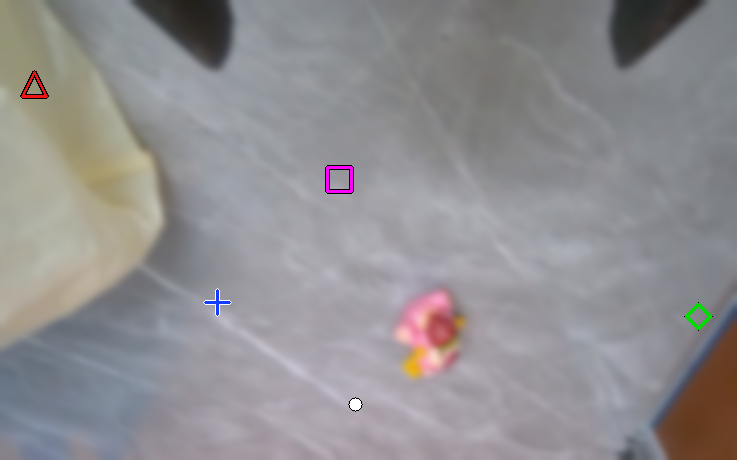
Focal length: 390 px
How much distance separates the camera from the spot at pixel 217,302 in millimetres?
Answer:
304 millimeters
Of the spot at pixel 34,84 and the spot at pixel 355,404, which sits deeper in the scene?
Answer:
The spot at pixel 355,404
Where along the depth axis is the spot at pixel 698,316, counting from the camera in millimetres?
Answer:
281 millimeters
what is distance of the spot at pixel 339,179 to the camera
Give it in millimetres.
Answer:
246 millimeters
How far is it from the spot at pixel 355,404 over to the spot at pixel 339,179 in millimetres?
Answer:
213 millimeters
